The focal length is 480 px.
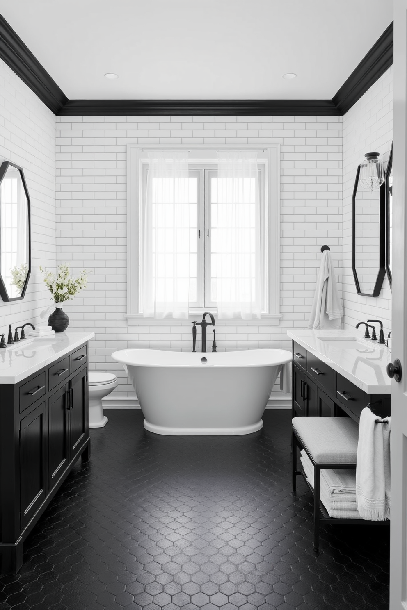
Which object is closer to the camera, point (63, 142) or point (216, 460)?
point (216, 460)

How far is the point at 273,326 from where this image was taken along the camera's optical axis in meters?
5.09

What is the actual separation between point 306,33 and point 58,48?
191cm

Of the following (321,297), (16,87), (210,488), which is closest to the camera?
(210,488)

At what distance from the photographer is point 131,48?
12.3 feet

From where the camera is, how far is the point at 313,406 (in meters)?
3.49

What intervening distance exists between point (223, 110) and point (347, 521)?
4.05 m

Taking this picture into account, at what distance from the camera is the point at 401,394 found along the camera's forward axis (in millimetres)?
1630

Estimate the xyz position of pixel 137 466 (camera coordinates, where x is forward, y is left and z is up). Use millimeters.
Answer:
(3564, 492, -1209)

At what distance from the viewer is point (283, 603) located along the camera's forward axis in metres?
2.06

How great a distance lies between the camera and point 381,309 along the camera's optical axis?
152 inches

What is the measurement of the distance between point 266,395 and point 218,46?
293 centimetres

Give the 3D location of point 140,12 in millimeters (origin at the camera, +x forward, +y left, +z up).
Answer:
(3252, 432, 1995)

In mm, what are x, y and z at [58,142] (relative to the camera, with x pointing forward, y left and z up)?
(4984, 1510, 1699)

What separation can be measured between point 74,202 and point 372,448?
13.1 ft

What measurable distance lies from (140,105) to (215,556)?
13.7 ft

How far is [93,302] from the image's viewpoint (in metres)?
5.09

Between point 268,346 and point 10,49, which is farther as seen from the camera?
point 268,346

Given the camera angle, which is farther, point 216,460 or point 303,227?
point 303,227

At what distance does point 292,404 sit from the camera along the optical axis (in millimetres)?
4168

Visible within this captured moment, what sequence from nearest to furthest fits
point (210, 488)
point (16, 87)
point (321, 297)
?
point (210, 488), point (16, 87), point (321, 297)

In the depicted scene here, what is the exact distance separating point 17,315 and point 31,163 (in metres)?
1.40

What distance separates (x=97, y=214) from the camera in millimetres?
5051
